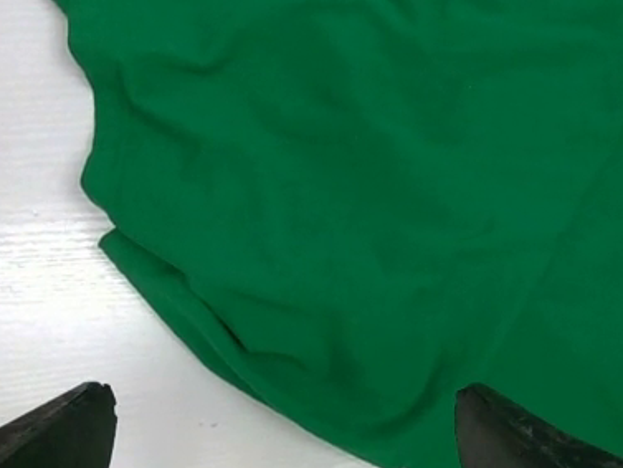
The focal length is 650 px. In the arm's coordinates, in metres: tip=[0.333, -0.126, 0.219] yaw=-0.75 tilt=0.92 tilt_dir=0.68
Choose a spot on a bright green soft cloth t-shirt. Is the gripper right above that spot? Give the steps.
Bright green soft cloth t-shirt: at (413, 157)
Going straight down, the gripper lands at: (234, 357)
Offset right in the picture ~ 0.098 m
Offset up in the picture ~ 0.108 m
Picture right, in the arm's axes = (cos(yaw), sin(yaw)) = (cos(-0.75), sin(-0.75)) = (0.732, -0.682)
Picture up, in the arm's axes = (-sin(yaw), cos(yaw)) = (0.682, 0.732)
Move = offset right * picture right + offset up * picture up = 0.098 * (0.732, -0.682) + 0.108 * (0.682, 0.732) = (0.145, 0.012) m
Target = tip + move = (0.333, -0.126) + (0.145, 0.012) = (0.478, -0.114) m
Length of the move = sqrt(0.145**2 + 0.012**2) = 0.145 m
Lined up (within 0.02 m)? 0.145 >= 0.02, so no
